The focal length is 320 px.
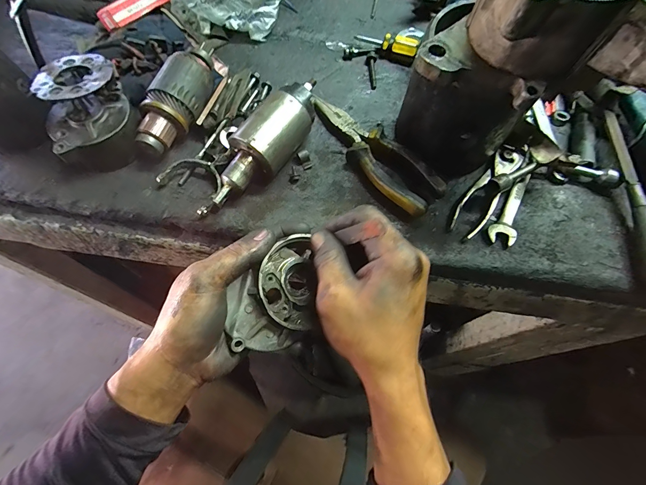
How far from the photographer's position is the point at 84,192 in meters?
0.33

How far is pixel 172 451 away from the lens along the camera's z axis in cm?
44.2

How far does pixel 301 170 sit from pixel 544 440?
4.047 feet

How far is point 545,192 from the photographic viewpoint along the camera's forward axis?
337mm

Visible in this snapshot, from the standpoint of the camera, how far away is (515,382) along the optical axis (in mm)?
988

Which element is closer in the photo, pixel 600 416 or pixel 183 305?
pixel 183 305

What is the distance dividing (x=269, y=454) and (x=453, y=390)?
847mm

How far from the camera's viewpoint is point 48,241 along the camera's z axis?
366mm

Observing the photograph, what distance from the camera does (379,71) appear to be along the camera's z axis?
39.9 centimetres

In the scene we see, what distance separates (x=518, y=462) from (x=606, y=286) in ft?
3.57

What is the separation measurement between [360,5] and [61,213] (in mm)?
457

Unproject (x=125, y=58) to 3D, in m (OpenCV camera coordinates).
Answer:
(-0.225, -0.210, 0.367)

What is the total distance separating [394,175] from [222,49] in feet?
0.91

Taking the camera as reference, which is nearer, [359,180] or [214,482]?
[359,180]

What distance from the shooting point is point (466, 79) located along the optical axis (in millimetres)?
243

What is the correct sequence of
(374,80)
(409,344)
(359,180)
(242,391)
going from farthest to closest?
(242,391)
(374,80)
(359,180)
(409,344)

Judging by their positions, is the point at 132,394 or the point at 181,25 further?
the point at 181,25

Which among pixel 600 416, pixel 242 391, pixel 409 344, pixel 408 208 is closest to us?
pixel 409 344

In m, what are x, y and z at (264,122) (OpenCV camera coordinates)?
(-0.056, -0.116, 0.310)

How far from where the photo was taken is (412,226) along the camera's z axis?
31.9 centimetres

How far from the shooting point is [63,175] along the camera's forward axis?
0.34 metres

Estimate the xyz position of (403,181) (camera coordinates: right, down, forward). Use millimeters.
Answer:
(89, -67, 351)

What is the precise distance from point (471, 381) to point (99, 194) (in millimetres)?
1152
